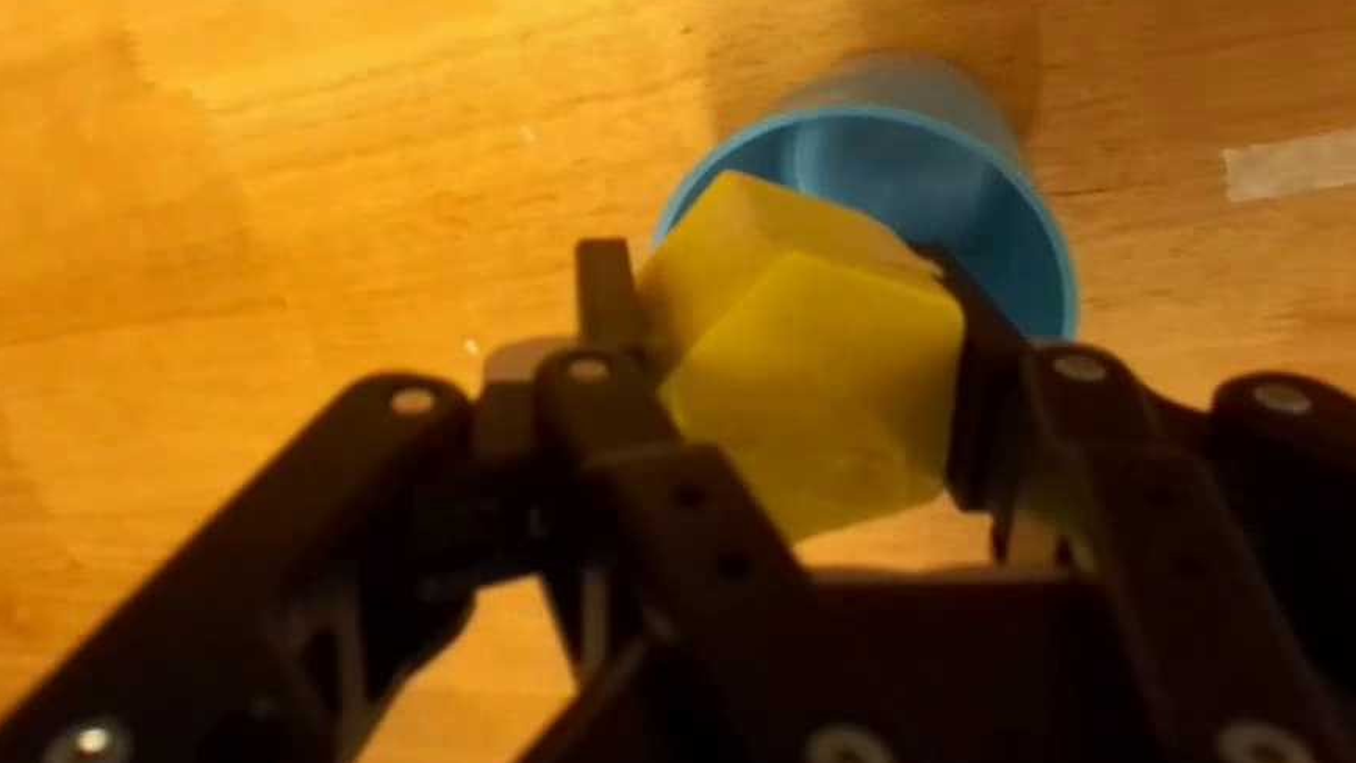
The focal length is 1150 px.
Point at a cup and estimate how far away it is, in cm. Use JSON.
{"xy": [953, 200], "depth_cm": 26.6}
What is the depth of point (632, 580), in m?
0.090
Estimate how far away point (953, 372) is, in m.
0.143
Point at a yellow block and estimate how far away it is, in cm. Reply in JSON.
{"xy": [807, 321], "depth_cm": 13.7}
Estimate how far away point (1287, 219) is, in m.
0.258
